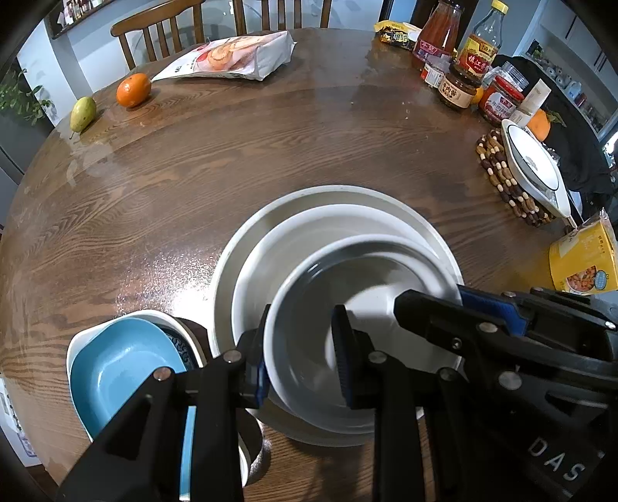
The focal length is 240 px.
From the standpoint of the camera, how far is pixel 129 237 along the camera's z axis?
17.4 cm

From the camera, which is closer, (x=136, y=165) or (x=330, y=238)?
(x=330, y=238)

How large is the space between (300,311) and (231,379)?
47 millimetres

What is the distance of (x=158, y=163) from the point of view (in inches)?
8.10

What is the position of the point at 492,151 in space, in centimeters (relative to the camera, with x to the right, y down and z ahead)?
(24.9, -13.9, 23.1)

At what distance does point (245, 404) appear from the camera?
2.62 inches

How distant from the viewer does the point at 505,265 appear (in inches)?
7.65

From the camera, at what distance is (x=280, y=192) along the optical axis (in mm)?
200

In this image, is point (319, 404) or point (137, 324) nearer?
point (319, 404)

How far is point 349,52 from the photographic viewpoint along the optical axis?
33.1 cm

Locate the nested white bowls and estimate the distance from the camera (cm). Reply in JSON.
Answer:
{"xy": [301, 232], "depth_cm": 12.1}

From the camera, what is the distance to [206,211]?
0.619 feet

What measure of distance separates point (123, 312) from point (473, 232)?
1.117 ft

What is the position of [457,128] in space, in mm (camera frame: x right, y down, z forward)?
(219, -185, 268)

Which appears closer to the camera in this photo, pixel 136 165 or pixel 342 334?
pixel 342 334

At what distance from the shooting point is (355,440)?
0.281ft

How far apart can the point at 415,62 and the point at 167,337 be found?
1.849 ft

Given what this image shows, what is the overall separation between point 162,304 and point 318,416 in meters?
0.147
